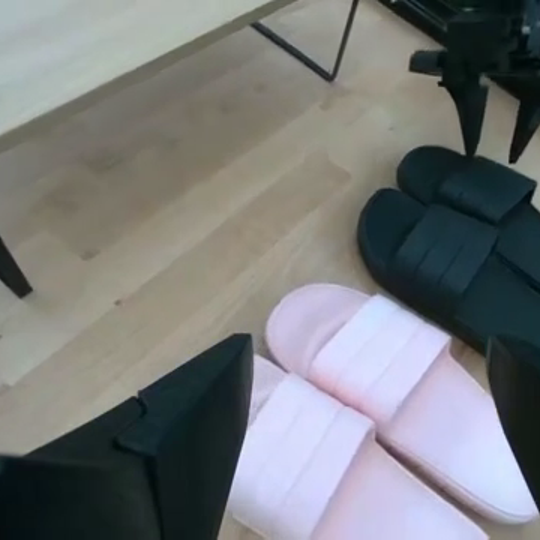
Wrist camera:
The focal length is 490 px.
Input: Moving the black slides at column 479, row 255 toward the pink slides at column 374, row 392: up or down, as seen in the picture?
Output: down
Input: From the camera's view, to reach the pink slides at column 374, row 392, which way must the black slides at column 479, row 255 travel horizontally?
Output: left
